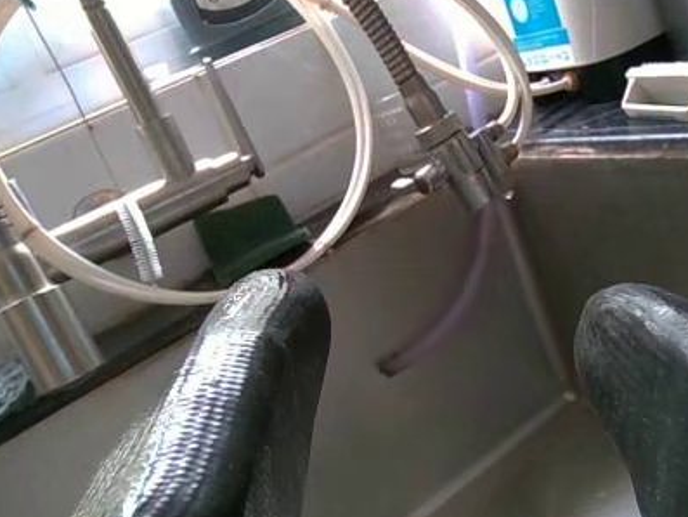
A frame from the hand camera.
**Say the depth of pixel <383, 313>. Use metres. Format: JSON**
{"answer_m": 0.485}

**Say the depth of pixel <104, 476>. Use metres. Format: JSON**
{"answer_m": 0.063}

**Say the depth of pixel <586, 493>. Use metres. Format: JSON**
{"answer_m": 0.466}

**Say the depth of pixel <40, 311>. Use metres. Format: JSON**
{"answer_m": 0.238}

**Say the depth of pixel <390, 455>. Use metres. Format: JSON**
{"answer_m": 0.500}

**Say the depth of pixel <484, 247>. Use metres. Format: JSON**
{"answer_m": 0.507}

